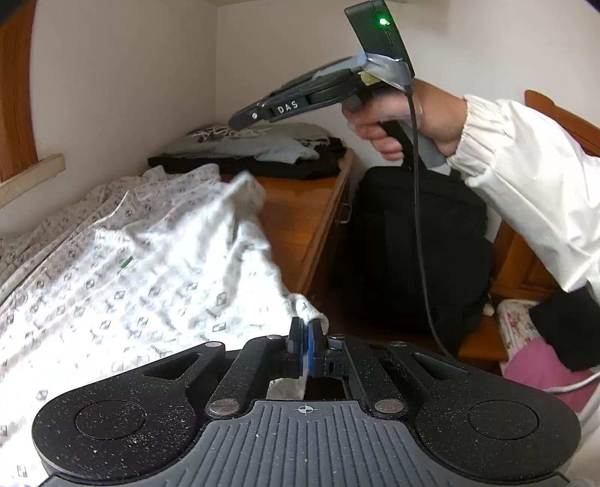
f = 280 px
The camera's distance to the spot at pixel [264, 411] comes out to 5.6cm.
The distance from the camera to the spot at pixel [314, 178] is 47.3cm.
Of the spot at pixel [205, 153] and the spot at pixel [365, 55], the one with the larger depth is the spot at pixel [205, 153].
